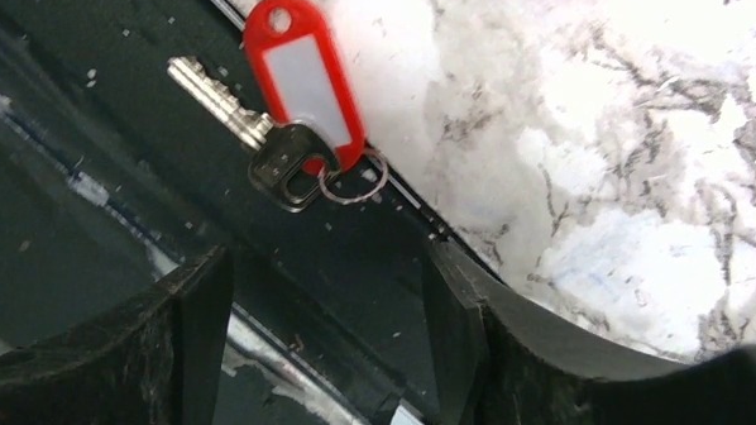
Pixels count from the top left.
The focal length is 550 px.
1. Does the right side of the frame lie nearer to the black strip at pixel x=4, y=5 than the left side does?
No.
2. When a scanner sweeps this picture from top to bottom, does it reach the white label at pixel x=305, y=81 later than the black strip at pixel x=4, y=5?
Yes.
3. Which side of the gripper, from the camera's view, would a correct description put the black strip at pixel x=4, y=5 on, right or left?
Left.
4. Cropping slivers off the image's lower edge, which object is lost sooner, the black strip at pixel x=4, y=5 or the white label at pixel x=305, y=81?
The white label.
